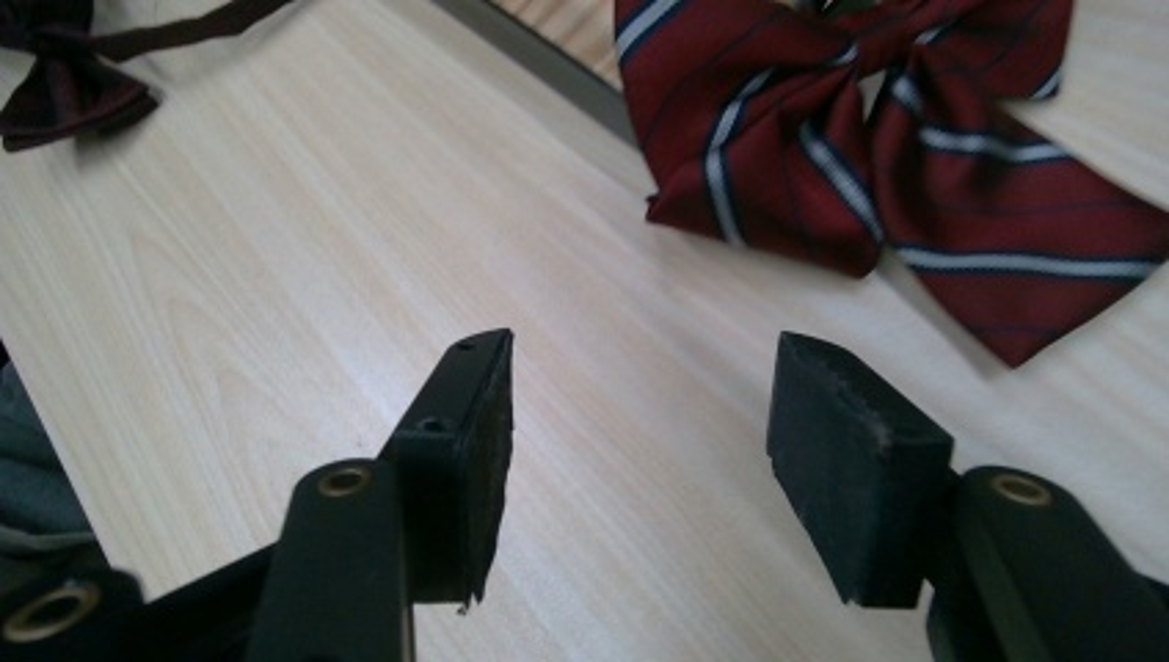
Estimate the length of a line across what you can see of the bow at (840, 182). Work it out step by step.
Real size ≈ 12.4 cm
Endpoints: (657, 182), (1109, 182)
Size in pixels = 1109 - 657 = 452 px
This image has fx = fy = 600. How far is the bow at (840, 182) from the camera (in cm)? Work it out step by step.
Distance from the camera = focal length · real size / size in pixels = 600 · 12.4 / 452 = 16.5 cm
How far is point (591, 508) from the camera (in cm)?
17.4
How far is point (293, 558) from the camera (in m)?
0.06
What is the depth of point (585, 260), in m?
0.20
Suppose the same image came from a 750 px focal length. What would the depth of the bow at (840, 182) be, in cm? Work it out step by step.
Distance from the camera = focal length · real size / size in pixels = 750 · 12.4 / 452 = 20.6 cm
